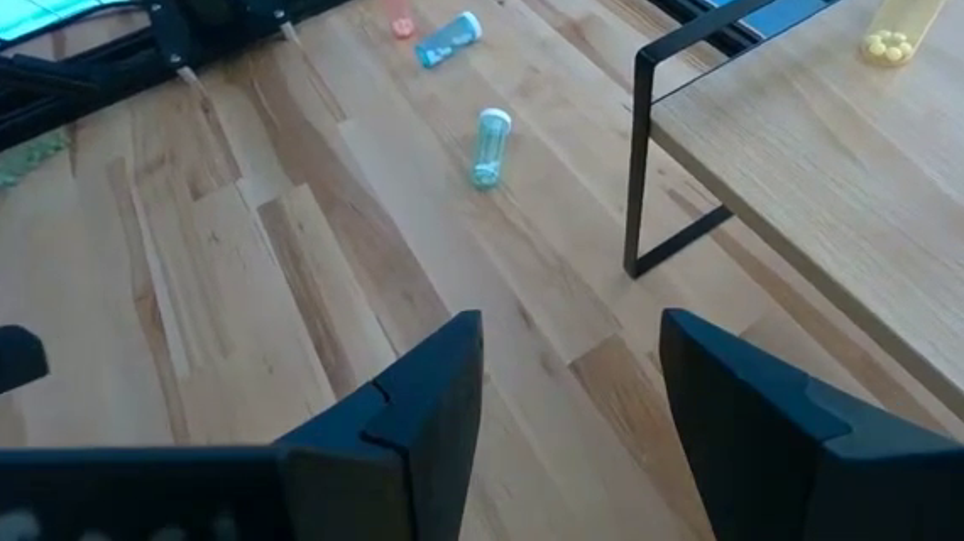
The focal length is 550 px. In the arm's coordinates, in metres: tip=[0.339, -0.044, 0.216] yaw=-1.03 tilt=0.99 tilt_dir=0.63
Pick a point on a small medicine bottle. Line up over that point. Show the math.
Small medicine bottle: at (898, 36)
Going straight down, the gripper lands at: (605, 518)
Gap right in the image ≈ 0.149 m
Gap up in the image ≈ 0.171 m
Image right, in the arm's axes = (cos(yaw), sin(yaw)) = (cos(-1.03), sin(-1.03)) = (0.515, -0.857)
Image up, in the arm's axes = (-sin(yaw), cos(yaw)) = (0.857, 0.515)
Move = gap right × image right + gap up × image up = 0.149 × (0.515, -0.857) + 0.171 × (0.857, 0.515) = (0.223, -0.040) m
Goal = tip + move = (0.339, -0.044) + (0.223, -0.040) = (0.562, -0.084) m
Length of the move = √(0.223² + (-0.040)²) = 0.227 m
Lined up already (within 0.02 m)? 0.227 ≥ 0.02, so no
